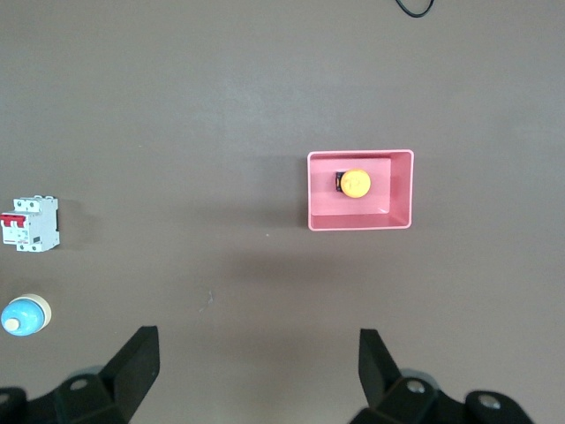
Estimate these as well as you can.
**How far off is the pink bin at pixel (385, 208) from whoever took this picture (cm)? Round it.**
around 54 centimetres

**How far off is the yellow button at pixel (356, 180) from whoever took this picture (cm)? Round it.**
around 45 centimetres

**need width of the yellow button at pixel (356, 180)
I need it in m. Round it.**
around 0.04 metres

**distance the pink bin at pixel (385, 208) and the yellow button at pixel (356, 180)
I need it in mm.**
around 117 millimetres

